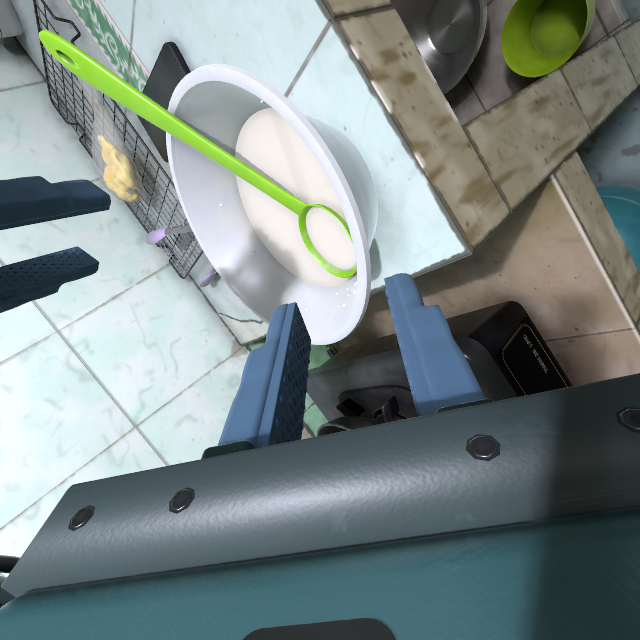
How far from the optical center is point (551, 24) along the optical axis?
2.450 ft

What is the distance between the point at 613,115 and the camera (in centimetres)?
79.9

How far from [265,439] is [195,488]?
1.00 inches

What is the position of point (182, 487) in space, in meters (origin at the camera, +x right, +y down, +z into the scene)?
(-0.025, 0.030, 0.067)

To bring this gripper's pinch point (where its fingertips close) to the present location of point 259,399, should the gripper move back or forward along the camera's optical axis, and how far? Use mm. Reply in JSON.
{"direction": "back", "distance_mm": 50}

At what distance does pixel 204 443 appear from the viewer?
0.708 metres

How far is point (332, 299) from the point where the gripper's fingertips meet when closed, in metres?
0.210

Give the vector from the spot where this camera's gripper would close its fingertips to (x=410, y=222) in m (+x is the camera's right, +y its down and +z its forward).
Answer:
(0.067, -0.079, 0.167)

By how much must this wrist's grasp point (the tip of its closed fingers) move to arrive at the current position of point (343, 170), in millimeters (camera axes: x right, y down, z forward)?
(6, -98, 102)

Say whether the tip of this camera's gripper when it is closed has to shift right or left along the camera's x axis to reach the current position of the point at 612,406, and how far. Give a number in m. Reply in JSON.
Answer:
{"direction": "right", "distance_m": 0.032}

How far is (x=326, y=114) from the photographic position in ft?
1.035

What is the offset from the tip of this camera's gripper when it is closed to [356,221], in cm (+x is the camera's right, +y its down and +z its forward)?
(1.2, -5.7, 8.0)

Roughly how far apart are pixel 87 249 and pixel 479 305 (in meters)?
0.672

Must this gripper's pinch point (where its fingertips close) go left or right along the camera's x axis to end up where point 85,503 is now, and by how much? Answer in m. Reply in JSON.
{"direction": "left", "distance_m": 0.055}

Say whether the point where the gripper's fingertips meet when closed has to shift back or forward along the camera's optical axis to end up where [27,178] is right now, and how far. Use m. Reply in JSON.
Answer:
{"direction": "forward", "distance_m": 0.044}

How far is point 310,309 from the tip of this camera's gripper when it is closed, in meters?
0.228

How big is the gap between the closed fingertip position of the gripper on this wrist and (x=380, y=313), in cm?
56.7

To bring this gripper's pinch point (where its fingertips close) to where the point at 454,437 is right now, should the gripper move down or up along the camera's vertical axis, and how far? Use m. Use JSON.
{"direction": "down", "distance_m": 0.022}

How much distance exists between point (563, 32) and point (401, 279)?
3.080ft

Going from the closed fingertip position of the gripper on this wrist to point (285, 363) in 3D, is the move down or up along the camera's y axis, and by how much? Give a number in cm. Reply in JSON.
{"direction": "down", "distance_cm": 1.7}
